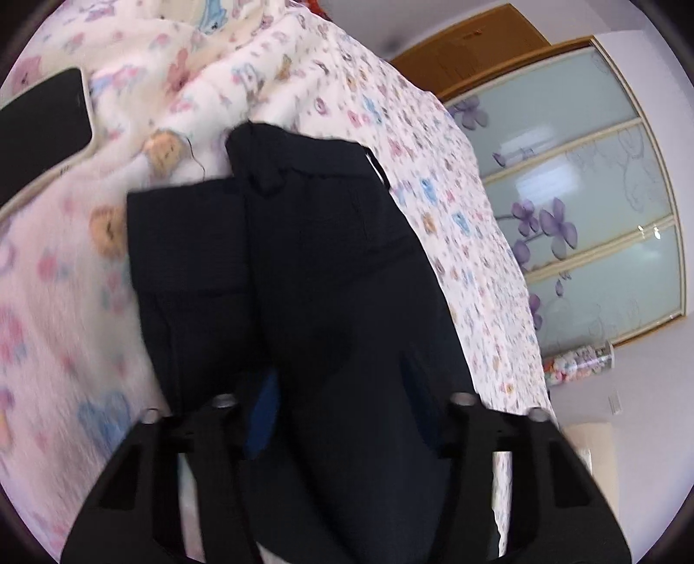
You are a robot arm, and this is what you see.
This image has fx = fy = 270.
- less depth (the surface at x=358, y=170 vs the surface at x=282, y=302): surface at x=282, y=302
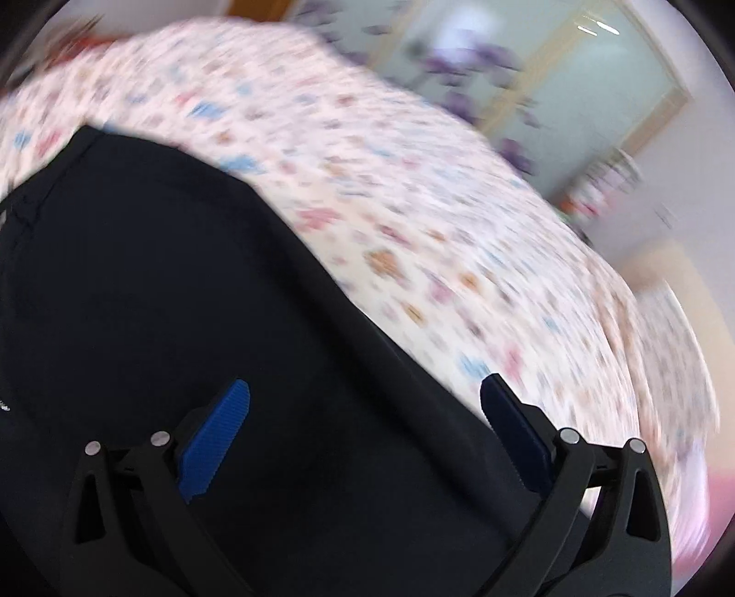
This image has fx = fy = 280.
- less depth (the surface at x=517, y=131 vs the surface at x=253, y=459): surface at x=253, y=459
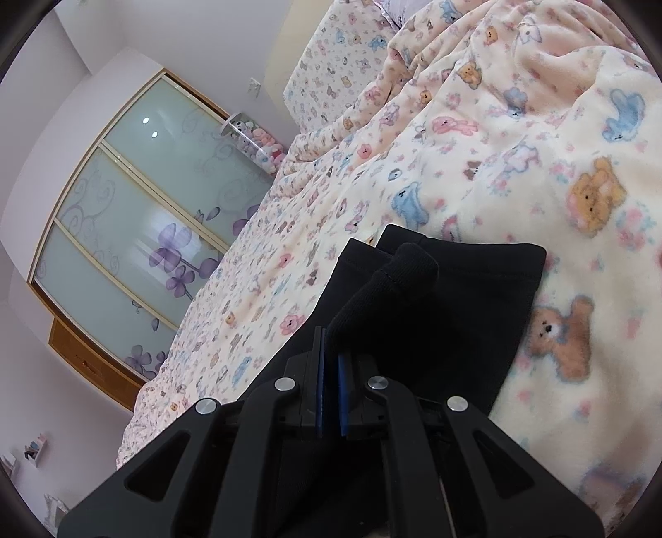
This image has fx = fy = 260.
- less depth (the surface at x=217, y=235 vs the surface at x=165, y=364): surface at x=165, y=364
